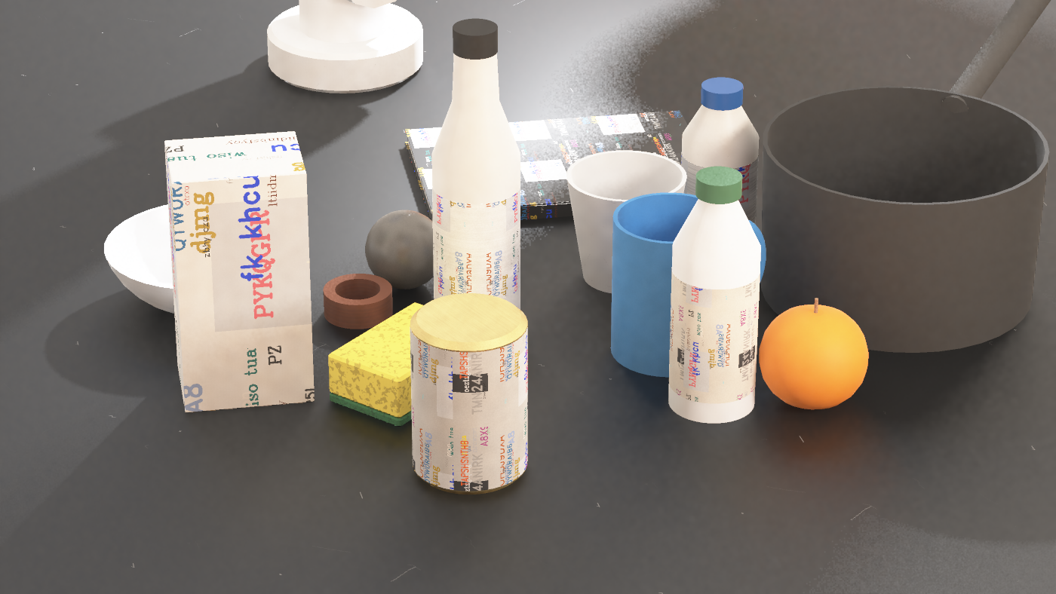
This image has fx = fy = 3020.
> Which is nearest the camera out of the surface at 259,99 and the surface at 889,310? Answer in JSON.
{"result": "surface at 889,310"}
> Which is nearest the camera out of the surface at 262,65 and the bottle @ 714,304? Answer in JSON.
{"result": "bottle @ 714,304"}
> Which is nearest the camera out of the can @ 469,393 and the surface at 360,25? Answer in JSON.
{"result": "can @ 469,393"}
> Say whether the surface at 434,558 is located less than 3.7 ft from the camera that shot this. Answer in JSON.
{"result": false}
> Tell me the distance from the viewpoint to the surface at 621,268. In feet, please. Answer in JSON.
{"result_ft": 6.7}
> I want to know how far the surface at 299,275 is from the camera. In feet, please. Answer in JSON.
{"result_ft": 6.5}
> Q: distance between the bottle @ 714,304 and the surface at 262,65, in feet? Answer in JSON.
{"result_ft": 2.3}
